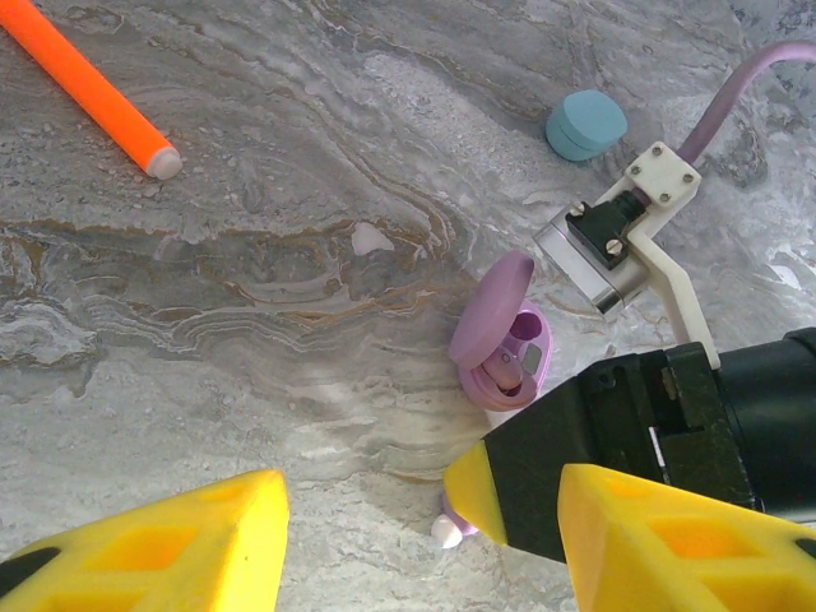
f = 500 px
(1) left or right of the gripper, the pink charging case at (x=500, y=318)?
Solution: Right
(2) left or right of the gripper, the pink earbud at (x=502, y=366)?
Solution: Right
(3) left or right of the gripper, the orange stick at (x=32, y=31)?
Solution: Left
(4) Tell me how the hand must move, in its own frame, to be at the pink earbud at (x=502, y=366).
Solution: Right 3.6 cm / down 4.8 cm / forward 12.0 cm
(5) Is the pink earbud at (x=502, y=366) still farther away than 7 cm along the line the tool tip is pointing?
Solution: Yep
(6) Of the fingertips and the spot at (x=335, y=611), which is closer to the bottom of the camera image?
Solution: The spot at (x=335, y=611)
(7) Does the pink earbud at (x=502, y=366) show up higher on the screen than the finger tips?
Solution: Yep
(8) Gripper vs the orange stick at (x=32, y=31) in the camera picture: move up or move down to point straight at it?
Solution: Up
